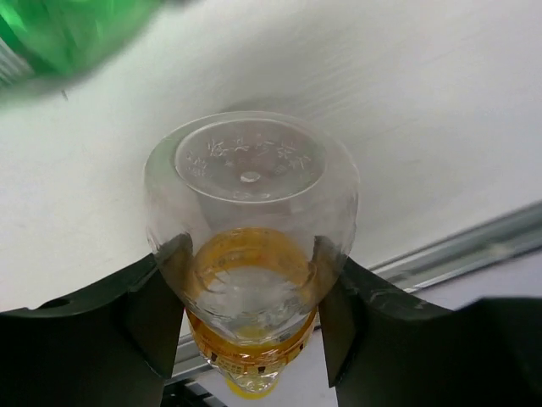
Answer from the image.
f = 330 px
Taking depth into account, the surface at <244, 325> and the surface at <151, 271> are 0.038 metres apart.
Comparing the surface at <428, 249> with the surface at <166, 308>, the nearer to the camera is the surface at <166, 308>.
From the surface at <428, 249> to the surface at <100, 388> it is 0.212 metres.
